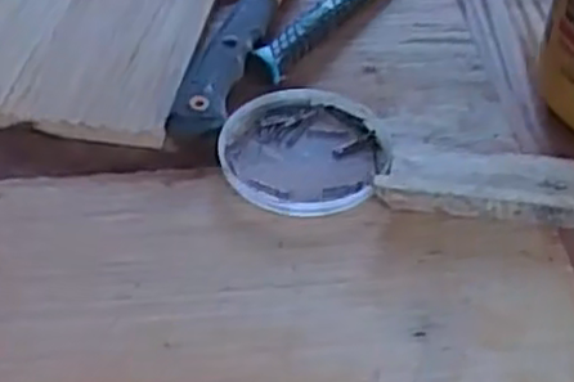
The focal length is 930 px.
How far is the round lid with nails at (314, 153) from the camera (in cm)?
66.4
